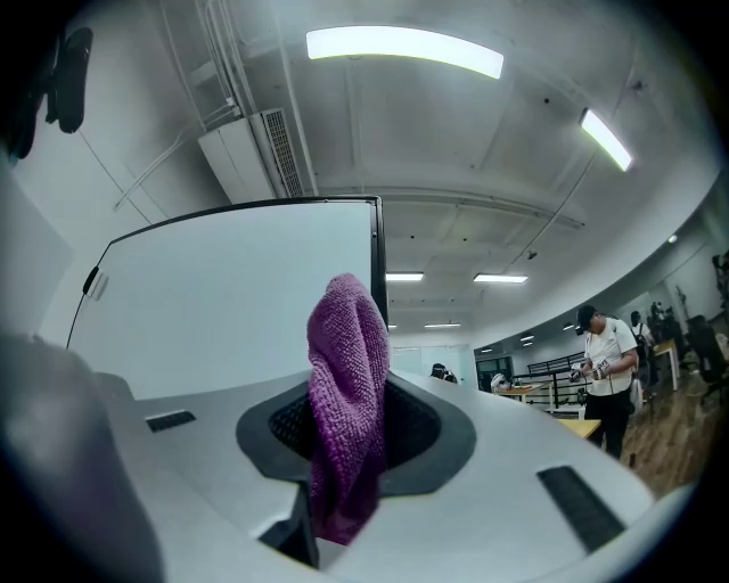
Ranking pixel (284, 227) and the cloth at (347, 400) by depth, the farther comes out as pixel (284, 227).
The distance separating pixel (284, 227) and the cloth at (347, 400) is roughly 0.28 m.
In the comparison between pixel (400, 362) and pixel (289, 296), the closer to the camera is pixel (289, 296).
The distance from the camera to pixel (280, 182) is 1.41 m.
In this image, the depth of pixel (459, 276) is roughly 3.95 m.
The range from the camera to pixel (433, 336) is 5.26 m.
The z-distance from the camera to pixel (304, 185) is 1.69 m.
